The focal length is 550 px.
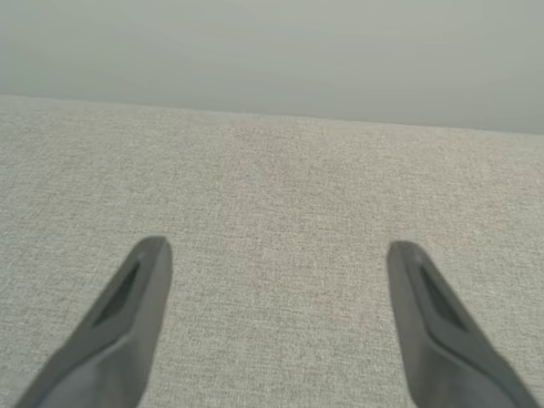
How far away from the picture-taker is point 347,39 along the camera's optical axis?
2.008 ft

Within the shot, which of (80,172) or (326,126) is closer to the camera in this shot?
(80,172)

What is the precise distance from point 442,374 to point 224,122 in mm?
396

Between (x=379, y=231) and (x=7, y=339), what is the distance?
8.44 inches

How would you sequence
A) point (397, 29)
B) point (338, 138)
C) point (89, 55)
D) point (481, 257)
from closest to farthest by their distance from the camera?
1. point (481, 257)
2. point (338, 138)
3. point (397, 29)
4. point (89, 55)

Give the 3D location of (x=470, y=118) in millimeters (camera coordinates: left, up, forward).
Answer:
(-232, 100, 643)

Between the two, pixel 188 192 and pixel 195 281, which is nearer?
pixel 195 281

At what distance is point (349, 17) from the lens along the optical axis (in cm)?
59.6

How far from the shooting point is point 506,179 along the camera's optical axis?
15.81 inches

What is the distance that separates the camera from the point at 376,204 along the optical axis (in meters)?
0.361

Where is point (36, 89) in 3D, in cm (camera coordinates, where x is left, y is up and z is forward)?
(32.0, 15.5, 72.6)

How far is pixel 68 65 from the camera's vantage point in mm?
697

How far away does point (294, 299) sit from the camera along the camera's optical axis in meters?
0.285

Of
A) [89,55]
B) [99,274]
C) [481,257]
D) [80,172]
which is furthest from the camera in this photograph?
[89,55]

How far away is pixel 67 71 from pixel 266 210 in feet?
1.570

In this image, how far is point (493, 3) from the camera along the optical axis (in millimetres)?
562

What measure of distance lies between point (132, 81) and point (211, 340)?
508 mm

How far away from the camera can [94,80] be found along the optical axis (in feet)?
2.301

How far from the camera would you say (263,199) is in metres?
0.356

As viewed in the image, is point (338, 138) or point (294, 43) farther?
point (294, 43)

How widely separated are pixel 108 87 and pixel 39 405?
2.242 feet

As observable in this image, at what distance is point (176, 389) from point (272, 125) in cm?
27.0

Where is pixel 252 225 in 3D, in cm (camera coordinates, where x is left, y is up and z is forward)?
(1.2, -1.4, 33.2)
